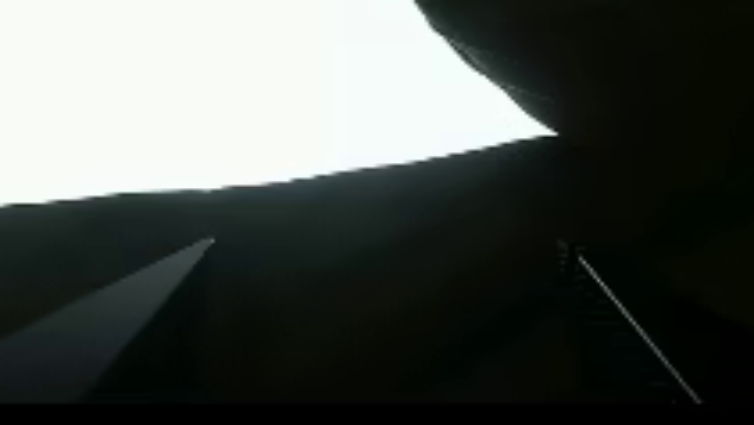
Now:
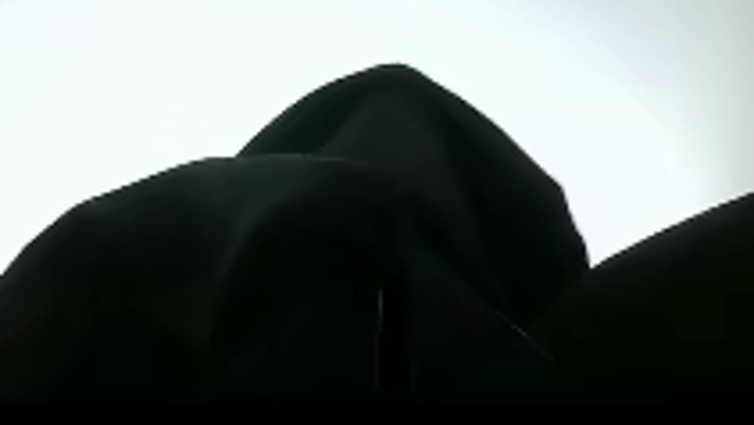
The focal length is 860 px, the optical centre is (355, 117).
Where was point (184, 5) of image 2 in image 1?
out of view
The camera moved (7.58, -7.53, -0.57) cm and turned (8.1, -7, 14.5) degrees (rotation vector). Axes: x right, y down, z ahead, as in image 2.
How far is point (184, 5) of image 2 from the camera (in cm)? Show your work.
Same point in image 1: out of view, so can't triangulate
Depth by eye ≈ 37.5 cm
